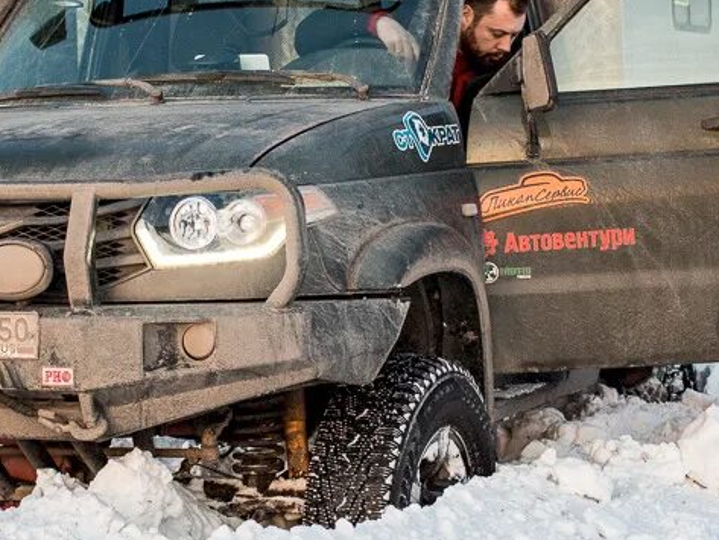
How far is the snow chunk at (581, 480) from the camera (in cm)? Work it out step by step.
Edge pixels: (550, 467), (613, 489)
True span ≈ 21.0 cm
Span in pixels = √((613 − 550)² + (489 − 467)²) = 67 px
Focal length ≈ 1830 px
Distance = focal length × true span ÷ span in pixels = 1830 × 21.0 ÷ 67 = 573.6 cm
